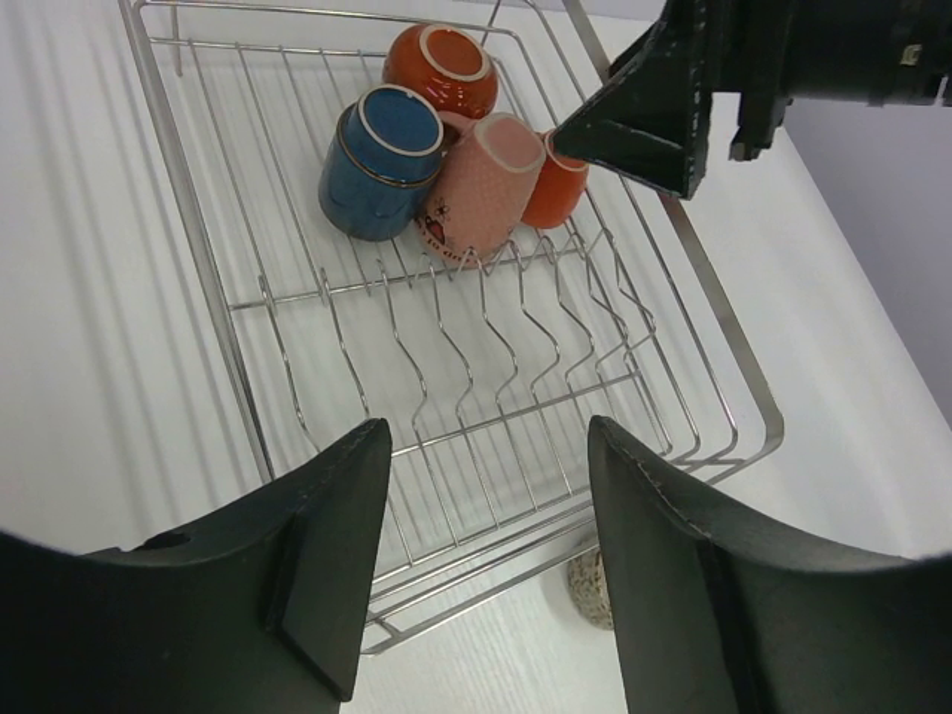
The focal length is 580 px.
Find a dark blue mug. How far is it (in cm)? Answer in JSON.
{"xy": [381, 167], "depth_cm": 32.7}
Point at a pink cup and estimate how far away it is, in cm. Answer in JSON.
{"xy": [473, 207], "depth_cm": 35.9}
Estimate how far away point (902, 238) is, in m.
0.697
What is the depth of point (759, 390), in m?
0.382
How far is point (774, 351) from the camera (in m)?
0.567
